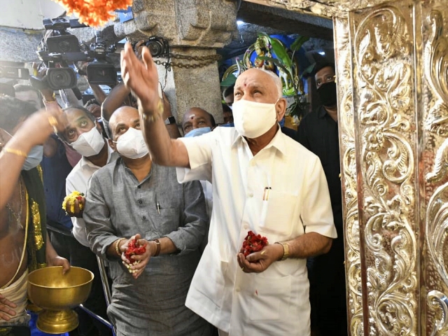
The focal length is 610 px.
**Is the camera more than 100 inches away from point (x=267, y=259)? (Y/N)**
N

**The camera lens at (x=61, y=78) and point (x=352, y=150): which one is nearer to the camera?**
Point (x=352, y=150)

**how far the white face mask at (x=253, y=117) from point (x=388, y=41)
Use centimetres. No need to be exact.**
55 centimetres

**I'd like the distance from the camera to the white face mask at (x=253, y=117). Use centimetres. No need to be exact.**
213 centimetres

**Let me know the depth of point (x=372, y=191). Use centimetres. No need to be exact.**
187 centimetres

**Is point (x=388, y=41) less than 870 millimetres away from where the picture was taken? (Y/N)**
N

